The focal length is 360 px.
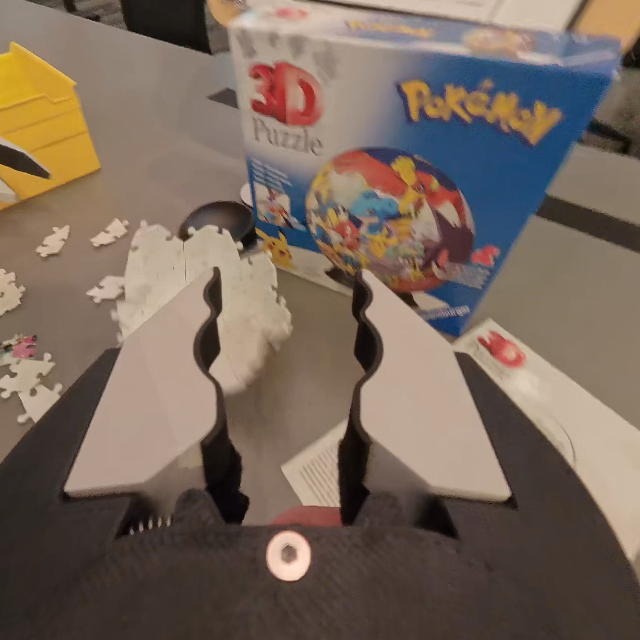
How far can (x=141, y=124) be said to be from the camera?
0.52m

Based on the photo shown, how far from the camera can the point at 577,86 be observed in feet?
0.52

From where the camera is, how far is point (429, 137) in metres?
0.20

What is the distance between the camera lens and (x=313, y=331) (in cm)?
30.4

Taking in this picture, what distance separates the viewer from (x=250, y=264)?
25.4cm

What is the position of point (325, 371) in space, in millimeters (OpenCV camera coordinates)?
(2, 39, 282)

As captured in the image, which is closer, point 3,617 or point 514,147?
point 3,617

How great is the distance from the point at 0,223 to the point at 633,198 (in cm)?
70.6

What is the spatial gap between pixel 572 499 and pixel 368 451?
0.03 m

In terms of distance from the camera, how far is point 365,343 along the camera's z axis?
107mm

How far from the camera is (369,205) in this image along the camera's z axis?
0.25 m

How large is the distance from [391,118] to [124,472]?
0.21m

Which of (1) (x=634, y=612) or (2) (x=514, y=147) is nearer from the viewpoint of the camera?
(1) (x=634, y=612)

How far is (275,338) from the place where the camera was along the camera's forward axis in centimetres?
24.0

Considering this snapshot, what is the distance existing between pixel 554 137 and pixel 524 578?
0.19 metres

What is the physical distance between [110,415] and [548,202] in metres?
0.48

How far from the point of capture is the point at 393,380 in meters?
0.09

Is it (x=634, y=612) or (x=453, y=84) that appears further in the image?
(x=453, y=84)

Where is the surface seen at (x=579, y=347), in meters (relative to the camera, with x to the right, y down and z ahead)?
(0.200, 0.021, 0.305)

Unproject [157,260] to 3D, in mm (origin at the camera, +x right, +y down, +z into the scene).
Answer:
(-116, -43, 245)

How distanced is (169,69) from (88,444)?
0.81 metres
